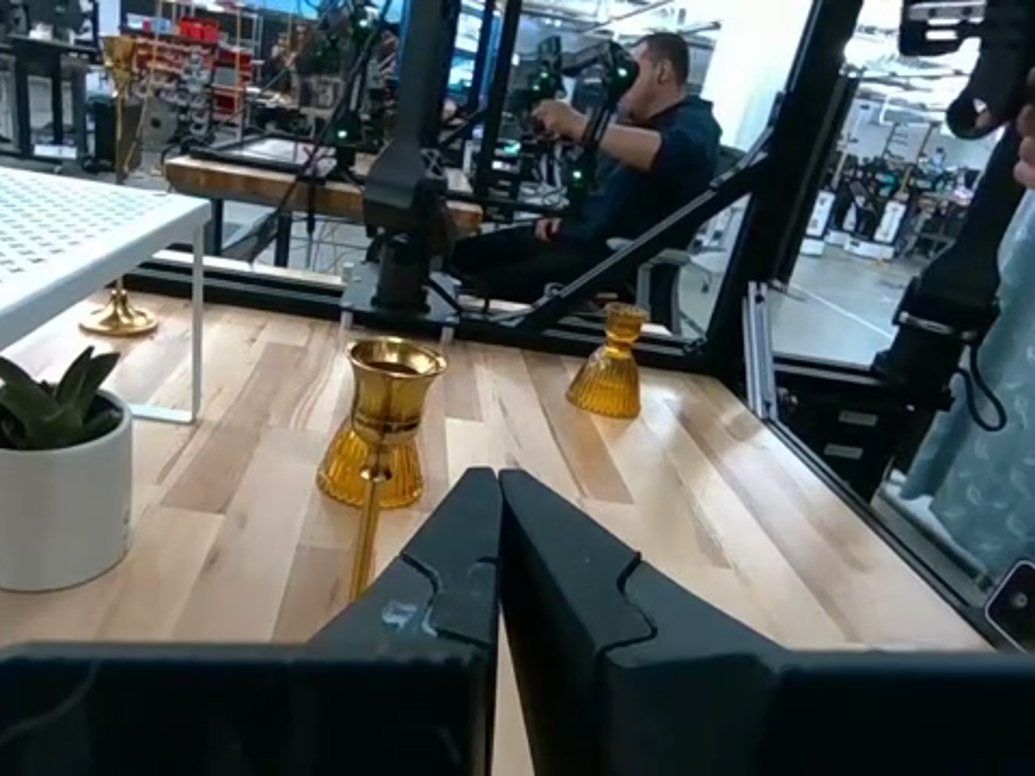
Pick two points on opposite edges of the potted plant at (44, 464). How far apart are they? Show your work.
Actual size ≈ 9.6 cm
Opposite edges: (37, 383), (56, 587)
Size in pixels = √((56 − 37)² + (587 − 383)²) = 205 px
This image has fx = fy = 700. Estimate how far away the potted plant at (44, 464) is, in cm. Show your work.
Depth = focal length × actual size ÷ size in pixels = 700 × 9.6 ÷ 205 = 32.8 cm
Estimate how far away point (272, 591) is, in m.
0.353
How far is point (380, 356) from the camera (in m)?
0.235
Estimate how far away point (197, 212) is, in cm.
41.3
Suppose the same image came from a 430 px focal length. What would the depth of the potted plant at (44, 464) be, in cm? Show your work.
Depth = focal length × actual size ÷ size in pixels = 430 × 9.6 ÷ 205 = 20.1 cm
